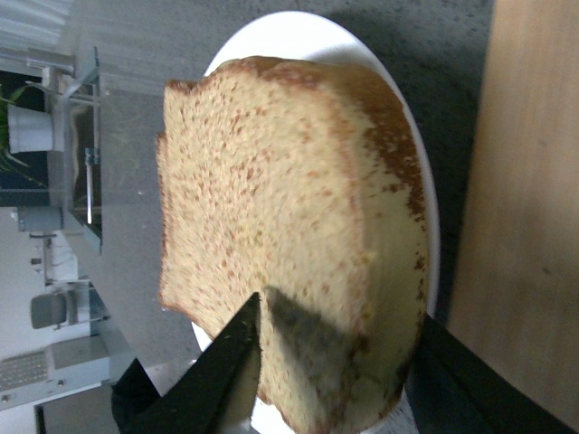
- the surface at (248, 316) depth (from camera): 8.6 cm
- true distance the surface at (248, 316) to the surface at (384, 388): 3.5 cm
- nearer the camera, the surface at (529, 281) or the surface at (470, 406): the surface at (470, 406)
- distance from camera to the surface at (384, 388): 8.0 cm
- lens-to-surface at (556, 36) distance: 8.3 cm
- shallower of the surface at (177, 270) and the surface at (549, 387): the surface at (549, 387)
